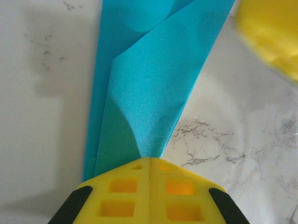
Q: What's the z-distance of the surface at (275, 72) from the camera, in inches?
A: 6.8 in
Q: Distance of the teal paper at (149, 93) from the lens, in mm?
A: 89 mm
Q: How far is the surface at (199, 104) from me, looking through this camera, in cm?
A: 11.3 cm
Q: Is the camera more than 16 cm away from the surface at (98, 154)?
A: no
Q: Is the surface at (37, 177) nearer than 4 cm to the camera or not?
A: no
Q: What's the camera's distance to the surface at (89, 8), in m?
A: 0.070 m
